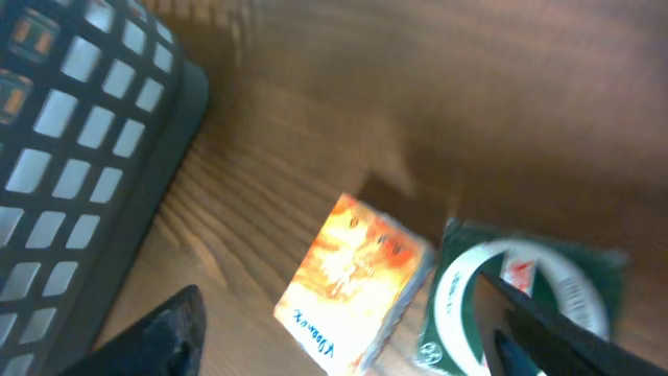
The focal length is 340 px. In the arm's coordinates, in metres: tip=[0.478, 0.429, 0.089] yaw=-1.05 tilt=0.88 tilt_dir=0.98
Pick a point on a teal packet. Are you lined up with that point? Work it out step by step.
Teal packet: pixel (567, 275)
Where the gripper would land, going straight down: (403, 309)
Gap right in the picture: about 0.064 m
Gap up in the picture: about 0.012 m
Picture right, in the arm's axes = (cos(yaw), sin(yaw)) = (cos(-1.05), sin(-1.05)) = (0.498, -0.867)
Picture up, in the arm's axes = (-sin(yaw), cos(yaw)) = (0.867, 0.498)
Move = gap right * picture right + gap up * picture up = 0.064 * (0.498, -0.867) + 0.012 * (0.867, 0.498) = (0.042, -0.050) m
Target = tip + move = (0.478, 0.429) + (0.042, -0.050) = (0.520, 0.379) m
Length of the move = sqrt(0.042^2 + (-0.050)^2) = 0.065 m
Lined up (within 0.02 m)? 0.065 >= 0.02, so no
